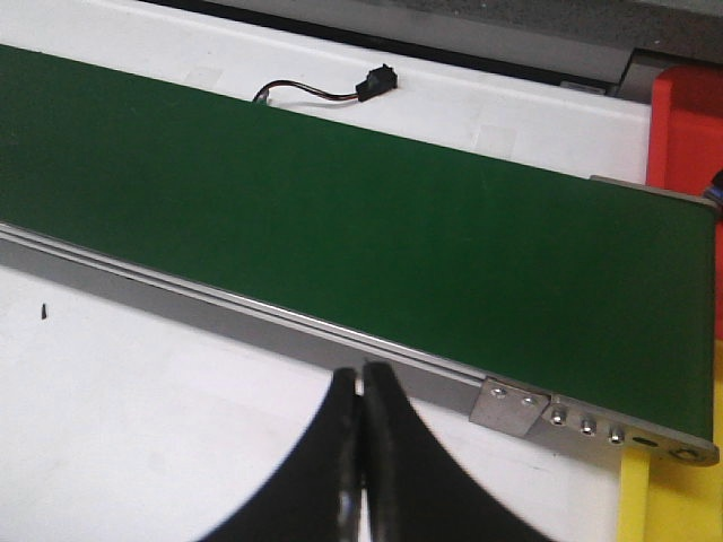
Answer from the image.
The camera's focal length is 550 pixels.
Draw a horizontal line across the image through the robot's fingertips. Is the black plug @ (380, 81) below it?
no

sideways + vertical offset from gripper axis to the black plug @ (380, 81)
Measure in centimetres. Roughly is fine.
1 cm right / 4 cm up

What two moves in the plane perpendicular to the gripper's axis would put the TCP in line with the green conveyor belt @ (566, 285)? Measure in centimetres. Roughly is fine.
11 cm right / 5 cm down

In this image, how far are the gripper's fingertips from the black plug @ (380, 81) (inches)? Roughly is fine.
17 in

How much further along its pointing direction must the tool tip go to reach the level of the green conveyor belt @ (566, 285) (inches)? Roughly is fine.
8 in

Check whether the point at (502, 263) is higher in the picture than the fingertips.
yes

